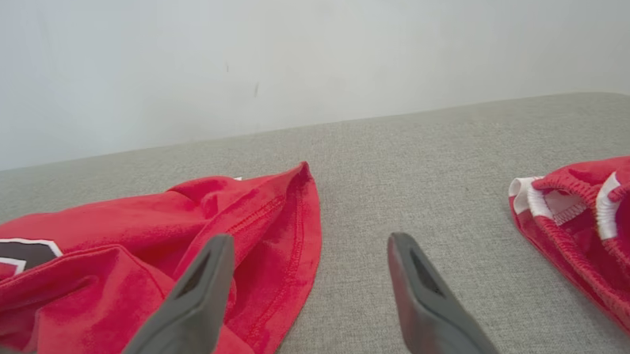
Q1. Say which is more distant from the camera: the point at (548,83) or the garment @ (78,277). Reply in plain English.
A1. The point at (548,83) is farther.

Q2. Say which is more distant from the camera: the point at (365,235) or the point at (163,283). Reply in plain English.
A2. The point at (365,235) is farther.

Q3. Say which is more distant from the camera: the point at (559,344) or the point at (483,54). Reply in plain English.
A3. The point at (483,54) is farther.

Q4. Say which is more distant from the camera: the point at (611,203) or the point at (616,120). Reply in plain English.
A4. The point at (616,120) is farther.

